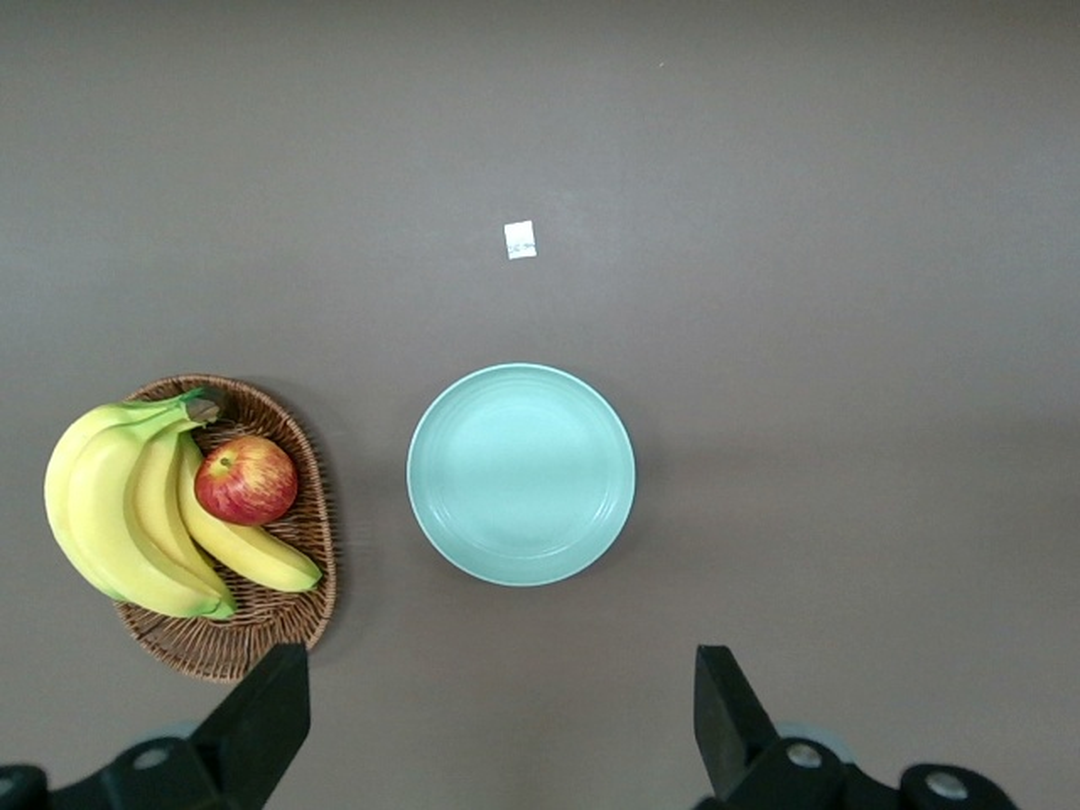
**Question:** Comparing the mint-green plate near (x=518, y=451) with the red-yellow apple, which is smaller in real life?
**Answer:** red-yellow apple

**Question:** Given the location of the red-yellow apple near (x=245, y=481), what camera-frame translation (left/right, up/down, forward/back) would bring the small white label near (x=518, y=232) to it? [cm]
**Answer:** left 21.7; down 21.1; back 4.2

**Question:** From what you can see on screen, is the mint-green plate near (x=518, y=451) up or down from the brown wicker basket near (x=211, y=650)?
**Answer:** up

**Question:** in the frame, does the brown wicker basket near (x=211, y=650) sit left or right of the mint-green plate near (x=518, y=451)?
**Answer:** left

